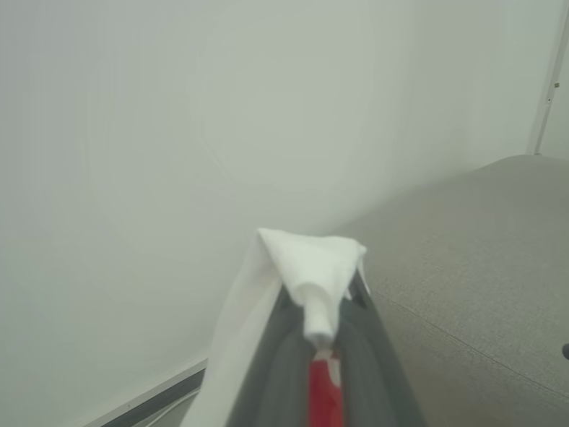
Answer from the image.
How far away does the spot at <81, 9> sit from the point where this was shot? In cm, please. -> Close to 47.8 centimetres.
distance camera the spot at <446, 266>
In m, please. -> 0.540 metres from the camera.
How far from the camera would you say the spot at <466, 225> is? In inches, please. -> 25.7 inches, roughly.
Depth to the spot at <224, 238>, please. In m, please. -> Approximately 0.729 metres.
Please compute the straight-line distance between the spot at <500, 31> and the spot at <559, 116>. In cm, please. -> 40.7 centimetres or so.
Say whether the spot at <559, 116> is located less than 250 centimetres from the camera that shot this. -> Yes.
